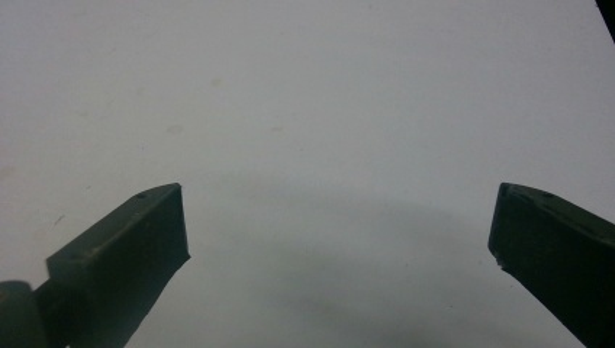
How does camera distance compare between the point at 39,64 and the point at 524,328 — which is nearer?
the point at 524,328

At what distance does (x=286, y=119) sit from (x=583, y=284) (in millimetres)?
146

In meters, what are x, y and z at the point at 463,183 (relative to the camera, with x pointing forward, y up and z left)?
(0.154, -0.005, -0.077)

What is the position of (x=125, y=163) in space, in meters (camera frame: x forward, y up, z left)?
(0.168, 0.006, 0.097)

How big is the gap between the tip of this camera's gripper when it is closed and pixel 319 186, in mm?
43

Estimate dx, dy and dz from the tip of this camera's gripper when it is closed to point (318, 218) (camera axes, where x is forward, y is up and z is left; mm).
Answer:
(33, -14, 4)

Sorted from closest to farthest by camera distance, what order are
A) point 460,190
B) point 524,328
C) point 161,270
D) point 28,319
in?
point 28,319, point 161,270, point 524,328, point 460,190

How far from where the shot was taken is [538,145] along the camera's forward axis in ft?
0.55

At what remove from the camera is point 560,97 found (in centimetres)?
18.6

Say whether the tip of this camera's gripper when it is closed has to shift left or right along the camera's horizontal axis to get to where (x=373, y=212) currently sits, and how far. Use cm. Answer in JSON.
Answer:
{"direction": "right", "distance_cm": 2.2}

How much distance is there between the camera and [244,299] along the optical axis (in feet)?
0.41

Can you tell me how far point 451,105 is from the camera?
185mm

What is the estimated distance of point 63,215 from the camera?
0.493ft

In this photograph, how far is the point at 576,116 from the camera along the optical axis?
17.8cm

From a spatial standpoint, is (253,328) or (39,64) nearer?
(253,328)

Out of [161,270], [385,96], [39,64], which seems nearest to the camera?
[161,270]

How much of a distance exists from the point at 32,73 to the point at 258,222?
0.677 feet

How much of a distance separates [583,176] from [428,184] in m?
0.08

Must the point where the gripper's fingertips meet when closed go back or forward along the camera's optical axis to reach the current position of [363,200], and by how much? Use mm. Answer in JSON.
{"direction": "forward", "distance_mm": 38}

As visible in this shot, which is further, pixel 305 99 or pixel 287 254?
pixel 305 99

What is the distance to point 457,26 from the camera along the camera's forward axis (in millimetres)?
231

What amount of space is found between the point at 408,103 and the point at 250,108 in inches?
3.71

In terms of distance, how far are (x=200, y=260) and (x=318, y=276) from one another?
0.05 meters

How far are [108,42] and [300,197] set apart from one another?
20.4 cm

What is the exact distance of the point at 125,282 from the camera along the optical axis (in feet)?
0.21

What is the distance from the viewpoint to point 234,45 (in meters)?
0.23

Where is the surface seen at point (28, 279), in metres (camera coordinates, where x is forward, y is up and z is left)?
(0.129, -0.044, 0.115)
